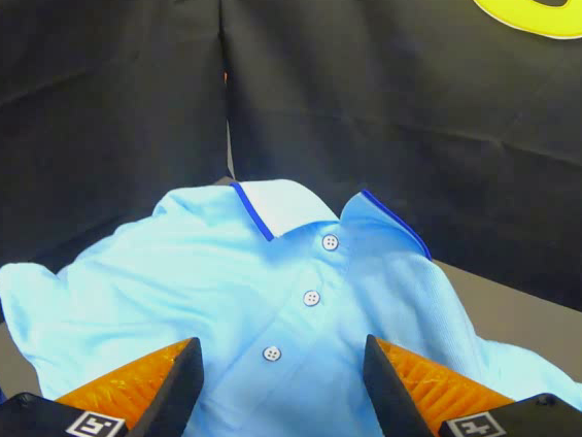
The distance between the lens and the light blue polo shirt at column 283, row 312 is 7.1 in.
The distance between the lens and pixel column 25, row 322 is 6.2 in.
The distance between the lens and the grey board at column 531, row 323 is 7.2 in.
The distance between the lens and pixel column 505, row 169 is 23.2 in.
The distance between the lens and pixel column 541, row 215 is 23.1 in.
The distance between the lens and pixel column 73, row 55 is 17.3 in.
